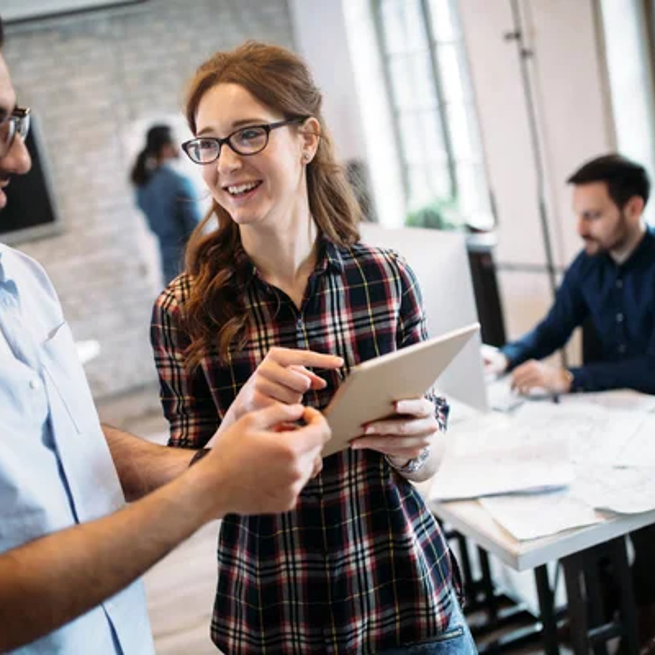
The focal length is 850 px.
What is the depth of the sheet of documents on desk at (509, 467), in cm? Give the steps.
Opposite edges: (429, 485), (572, 468)
True span ≈ 32.1 cm
Span in the image = √((572 − 429)² + (485 − 468)²) = 144 px
Distance from the camera = focal length × true span ÷ span in the image = 850 × 32.1 ÷ 144 = 189.5 cm
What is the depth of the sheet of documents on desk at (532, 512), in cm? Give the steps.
Opposite edges: (493, 519), (595, 510)
True span ≈ 20.6 cm
Span in the image = √((595 − 493)² + (519 − 510)²) = 102 px
Distance from the camera = focal length × true span ÷ span in the image = 850 × 20.6 ÷ 102 = 171.7 cm
